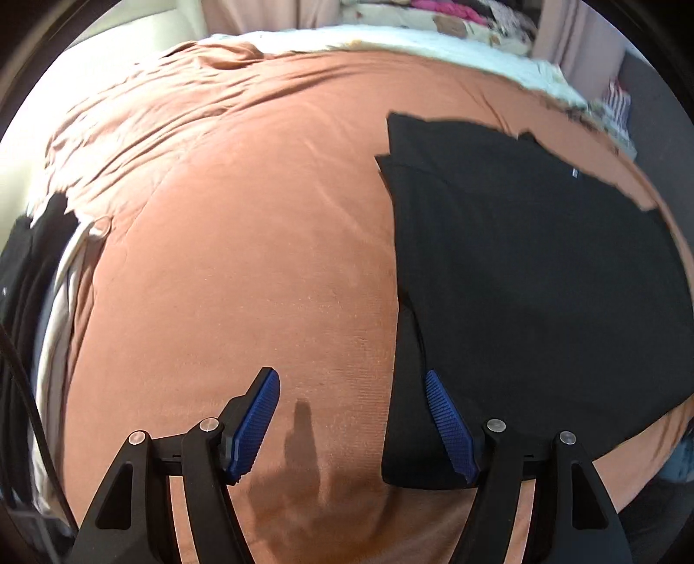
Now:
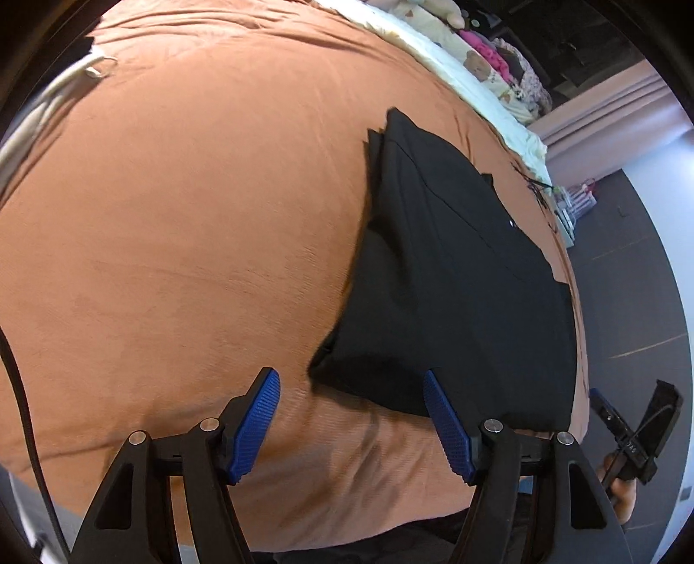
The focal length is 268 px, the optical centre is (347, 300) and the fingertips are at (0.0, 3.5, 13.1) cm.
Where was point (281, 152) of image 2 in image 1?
[291, 237]
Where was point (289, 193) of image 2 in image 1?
[313, 285]
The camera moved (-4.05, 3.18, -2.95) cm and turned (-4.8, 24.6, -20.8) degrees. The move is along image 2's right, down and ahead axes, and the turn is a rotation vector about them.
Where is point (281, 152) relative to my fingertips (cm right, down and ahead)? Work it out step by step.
In image 1: (291, 237)
Lens distortion: too large to triangulate
Depth ≈ 18.8 cm
Right of the camera ≈ -5.4 cm
Down from the camera ≈ -12.0 cm
From the fingertips = (right, down, depth) - fingertips = (-5.4, -12.0, 18.8) - (0.0, 3.5, 13.1) = (-5.4, -15.5, 5.7) cm
Would closing now pinch that exact spot? no
